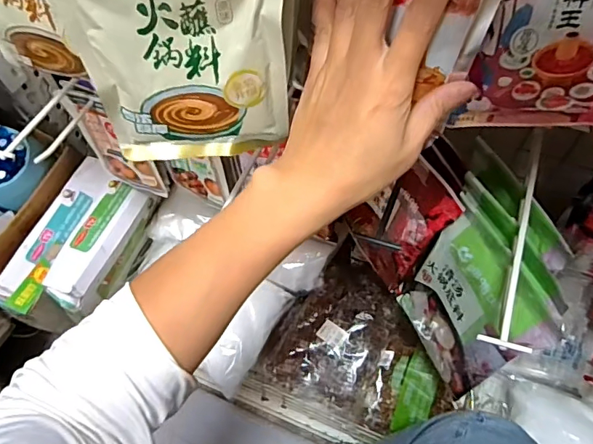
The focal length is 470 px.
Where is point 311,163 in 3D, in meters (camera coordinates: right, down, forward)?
(0.009, -0.036, 0.292)

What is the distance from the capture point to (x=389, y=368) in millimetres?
705

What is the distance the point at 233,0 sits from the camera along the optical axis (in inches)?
10.51

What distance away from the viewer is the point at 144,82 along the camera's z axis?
300 millimetres

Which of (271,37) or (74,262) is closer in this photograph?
(271,37)

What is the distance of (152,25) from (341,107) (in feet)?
0.40

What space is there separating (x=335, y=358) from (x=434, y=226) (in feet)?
0.87

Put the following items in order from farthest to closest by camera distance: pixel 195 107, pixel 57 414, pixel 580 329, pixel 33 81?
pixel 33 81
pixel 580 329
pixel 195 107
pixel 57 414

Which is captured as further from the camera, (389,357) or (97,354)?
(389,357)

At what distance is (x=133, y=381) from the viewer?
10.97 inches

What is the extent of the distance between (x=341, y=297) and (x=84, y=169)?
0.47 meters

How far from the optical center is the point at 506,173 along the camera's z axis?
481 mm

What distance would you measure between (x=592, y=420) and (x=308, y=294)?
41.7cm

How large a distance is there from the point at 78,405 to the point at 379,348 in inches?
19.71

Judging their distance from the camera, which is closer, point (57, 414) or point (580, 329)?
point (57, 414)

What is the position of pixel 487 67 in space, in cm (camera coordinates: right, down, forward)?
(12.9, -10.5, 32.0)

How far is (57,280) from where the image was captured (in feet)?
2.21

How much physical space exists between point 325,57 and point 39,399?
0.27m

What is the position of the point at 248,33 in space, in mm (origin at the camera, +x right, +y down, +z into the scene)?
(-28, -112, 281)

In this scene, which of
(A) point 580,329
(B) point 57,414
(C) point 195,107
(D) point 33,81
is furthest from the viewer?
(D) point 33,81

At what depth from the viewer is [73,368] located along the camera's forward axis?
0.28 metres

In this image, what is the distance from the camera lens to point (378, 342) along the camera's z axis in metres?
0.70

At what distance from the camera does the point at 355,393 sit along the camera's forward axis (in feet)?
2.19
